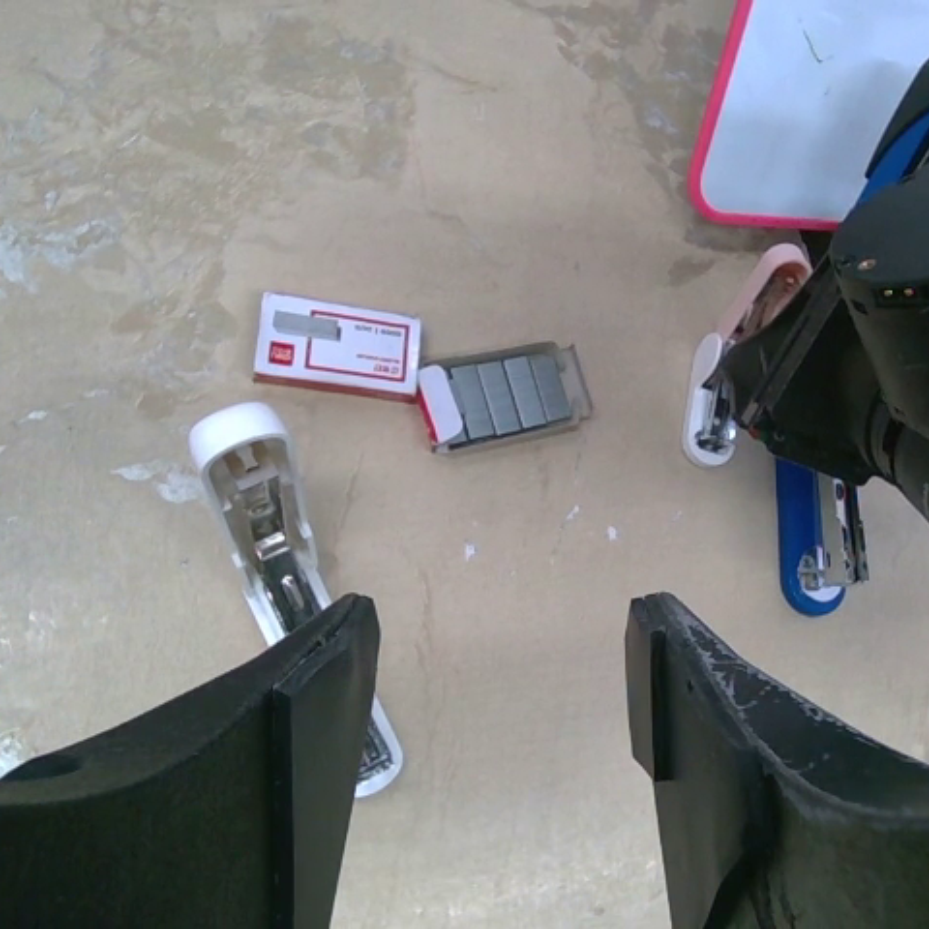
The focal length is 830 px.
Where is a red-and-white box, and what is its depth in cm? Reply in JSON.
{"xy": [335, 347], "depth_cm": 35.7}
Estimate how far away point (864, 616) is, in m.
0.44
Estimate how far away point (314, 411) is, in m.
0.36
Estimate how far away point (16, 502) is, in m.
0.32
